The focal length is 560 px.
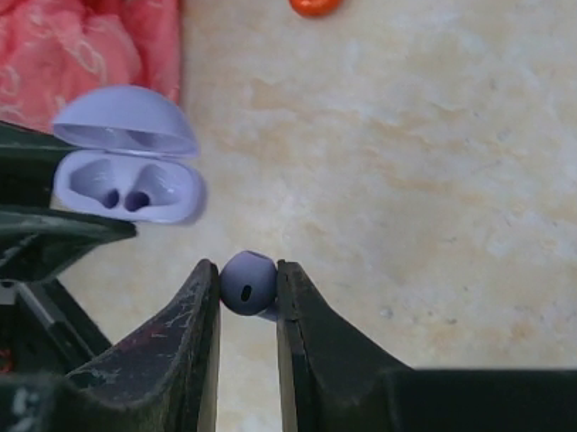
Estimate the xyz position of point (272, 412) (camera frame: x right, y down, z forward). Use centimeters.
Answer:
(-1.1, 13.9, 39.8)

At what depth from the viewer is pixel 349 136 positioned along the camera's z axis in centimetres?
42.4

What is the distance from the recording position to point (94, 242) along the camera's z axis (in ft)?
0.655

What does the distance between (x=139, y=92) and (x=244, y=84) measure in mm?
314

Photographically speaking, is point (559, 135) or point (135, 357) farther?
point (559, 135)

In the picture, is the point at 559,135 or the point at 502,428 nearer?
the point at 502,428

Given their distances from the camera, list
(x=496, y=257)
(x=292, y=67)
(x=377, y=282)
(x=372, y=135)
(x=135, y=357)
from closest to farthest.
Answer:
(x=135, y=357)
(x=496, y=257)
(x=377, y=282)
(x=372, y=135)
(x=292, y=67)

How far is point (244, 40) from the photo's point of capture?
1.580ft

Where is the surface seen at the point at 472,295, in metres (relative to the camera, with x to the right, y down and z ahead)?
(0.120, 0.051, 0.367)

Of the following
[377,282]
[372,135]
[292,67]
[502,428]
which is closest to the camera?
[502,428]

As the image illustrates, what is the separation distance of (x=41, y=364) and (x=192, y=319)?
435mm

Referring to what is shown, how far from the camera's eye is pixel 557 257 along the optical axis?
1.158 ft

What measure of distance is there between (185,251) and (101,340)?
4.25 inches

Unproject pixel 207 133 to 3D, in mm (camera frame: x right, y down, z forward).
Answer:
(-69, -71, 473)

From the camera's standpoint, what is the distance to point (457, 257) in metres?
0.375

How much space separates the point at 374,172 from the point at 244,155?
0.110 metres

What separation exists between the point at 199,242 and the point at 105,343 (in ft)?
0.394

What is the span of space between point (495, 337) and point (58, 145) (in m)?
0.287

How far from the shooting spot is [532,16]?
1.288 ft

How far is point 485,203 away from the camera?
37.6cm

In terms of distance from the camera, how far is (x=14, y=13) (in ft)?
1.641

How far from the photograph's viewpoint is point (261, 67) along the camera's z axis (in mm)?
468
